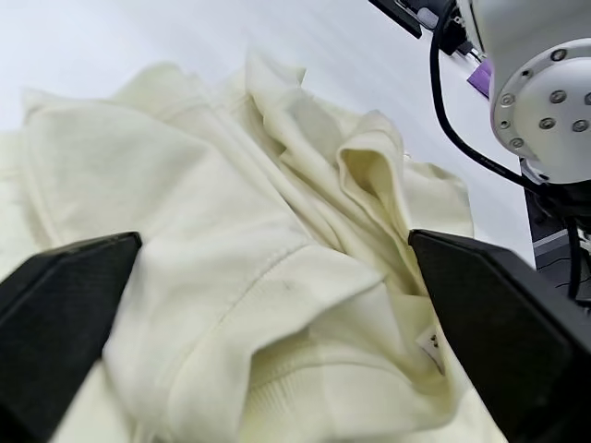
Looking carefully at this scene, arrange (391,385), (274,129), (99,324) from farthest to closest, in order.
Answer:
(274,129) → (391,385) → (99,324)

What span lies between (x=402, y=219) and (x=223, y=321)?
8.4 centimetres

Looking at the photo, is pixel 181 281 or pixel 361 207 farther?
pixel 361 207

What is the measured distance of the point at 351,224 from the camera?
135 mm

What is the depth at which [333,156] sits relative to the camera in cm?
15.0

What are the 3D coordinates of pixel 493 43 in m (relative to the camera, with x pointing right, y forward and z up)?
(0.106, 0.146, 0.100)

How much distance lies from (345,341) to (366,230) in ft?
0.183

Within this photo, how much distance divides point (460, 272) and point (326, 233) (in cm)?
6.8

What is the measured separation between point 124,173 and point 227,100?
0.076 meters

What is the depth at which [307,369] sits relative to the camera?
9.0 cm

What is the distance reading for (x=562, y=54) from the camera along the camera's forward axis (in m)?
0.132

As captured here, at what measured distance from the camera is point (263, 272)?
0.278ft

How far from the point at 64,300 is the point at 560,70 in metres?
0.216

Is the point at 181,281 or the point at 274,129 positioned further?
the point at 274,129

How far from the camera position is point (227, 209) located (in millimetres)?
101

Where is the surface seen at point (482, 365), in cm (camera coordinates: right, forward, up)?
(4.3, 6.3, -3.0)

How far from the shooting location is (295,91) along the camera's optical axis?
0.158 m

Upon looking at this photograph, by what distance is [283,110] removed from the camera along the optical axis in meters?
0.150

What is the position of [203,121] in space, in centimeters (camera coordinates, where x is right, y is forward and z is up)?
(-4.3, 13.5, 5.4)

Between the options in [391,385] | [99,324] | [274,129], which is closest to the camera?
[99,324]

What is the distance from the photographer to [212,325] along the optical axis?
7.7 cm
